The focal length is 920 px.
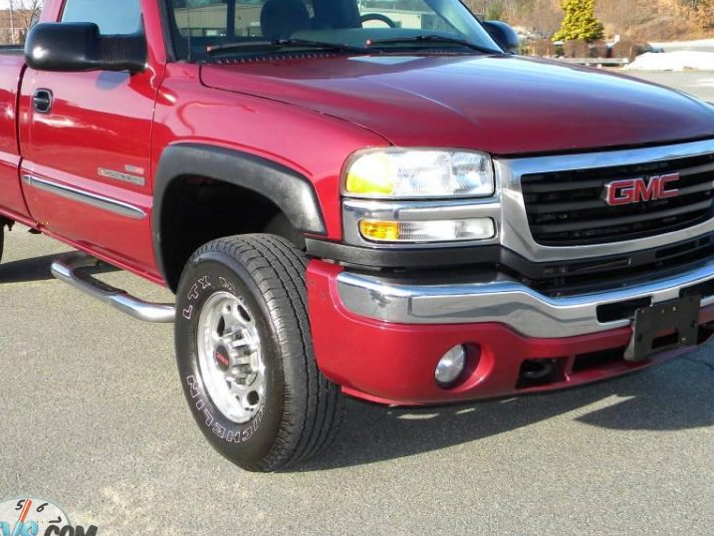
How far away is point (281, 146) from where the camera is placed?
296cm

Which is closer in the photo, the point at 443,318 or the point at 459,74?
the point at 443,318

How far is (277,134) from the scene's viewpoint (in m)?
2.99

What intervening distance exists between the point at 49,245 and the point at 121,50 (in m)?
3.50

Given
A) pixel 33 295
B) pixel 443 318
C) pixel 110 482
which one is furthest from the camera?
pixel 33 295

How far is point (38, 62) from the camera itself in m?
3.59

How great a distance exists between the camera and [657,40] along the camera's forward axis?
63.7 meters

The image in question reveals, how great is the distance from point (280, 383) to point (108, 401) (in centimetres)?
122

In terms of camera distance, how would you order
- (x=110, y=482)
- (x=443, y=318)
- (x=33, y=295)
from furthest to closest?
1. (x=33, y=295)
2. (x=110, y=482)
3. (x=443, y=318)

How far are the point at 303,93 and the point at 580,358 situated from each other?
50.3 inches

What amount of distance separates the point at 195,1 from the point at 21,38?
4.07 m

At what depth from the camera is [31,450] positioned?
342cm

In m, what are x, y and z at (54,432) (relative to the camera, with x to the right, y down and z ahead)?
(-1.19, 0.65, 3.58)

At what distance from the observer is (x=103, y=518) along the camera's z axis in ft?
9.75

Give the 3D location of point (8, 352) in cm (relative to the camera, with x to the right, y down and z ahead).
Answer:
(-172, 41, 447)

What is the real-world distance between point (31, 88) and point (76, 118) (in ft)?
1.80

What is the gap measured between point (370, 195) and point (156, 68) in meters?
1.37

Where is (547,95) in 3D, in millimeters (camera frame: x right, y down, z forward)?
(658, -599, 3196)

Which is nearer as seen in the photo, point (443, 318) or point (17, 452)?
point (443, 318)

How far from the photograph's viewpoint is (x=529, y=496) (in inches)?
125

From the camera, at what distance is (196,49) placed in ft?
12.1

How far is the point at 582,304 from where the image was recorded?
2.87m

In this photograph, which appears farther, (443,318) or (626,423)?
(626,423)
